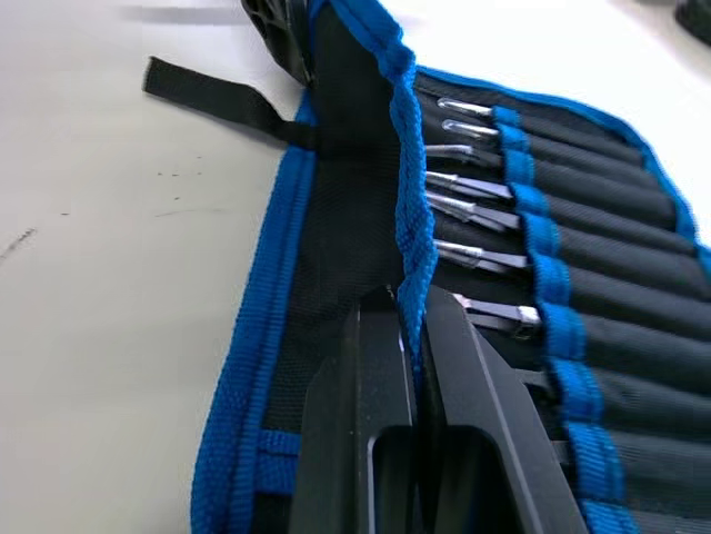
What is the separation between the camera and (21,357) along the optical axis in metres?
0.105

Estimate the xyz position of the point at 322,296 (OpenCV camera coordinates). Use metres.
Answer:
(-0.010, 0.009, 0.123)

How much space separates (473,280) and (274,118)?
0.311 ft

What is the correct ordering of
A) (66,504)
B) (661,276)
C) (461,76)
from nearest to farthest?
(66,504) → (661,276) → (461,76)

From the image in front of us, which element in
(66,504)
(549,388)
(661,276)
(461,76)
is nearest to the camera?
(66,504)

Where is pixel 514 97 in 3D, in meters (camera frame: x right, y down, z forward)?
(0.078, -0.082, 0.213)

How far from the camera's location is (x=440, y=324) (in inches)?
2.90

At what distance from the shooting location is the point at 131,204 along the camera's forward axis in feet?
0.455

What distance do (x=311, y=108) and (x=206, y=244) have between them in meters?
0.072

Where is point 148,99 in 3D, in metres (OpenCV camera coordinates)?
(-0.083, -0.066, 0.172)

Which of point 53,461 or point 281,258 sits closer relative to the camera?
point 53,461

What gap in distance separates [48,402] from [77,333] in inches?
0.71

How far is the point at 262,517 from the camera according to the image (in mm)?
89

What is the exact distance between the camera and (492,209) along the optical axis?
16.0cm

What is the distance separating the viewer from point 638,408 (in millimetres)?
123

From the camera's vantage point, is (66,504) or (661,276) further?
(661,276)

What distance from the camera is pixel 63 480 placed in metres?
0.092

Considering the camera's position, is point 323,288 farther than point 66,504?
Yes

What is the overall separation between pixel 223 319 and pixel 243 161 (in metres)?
0.068

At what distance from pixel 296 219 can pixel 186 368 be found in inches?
2.18

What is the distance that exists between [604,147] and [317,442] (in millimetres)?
210

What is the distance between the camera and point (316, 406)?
0.064 m

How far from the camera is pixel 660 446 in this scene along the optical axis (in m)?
0.119
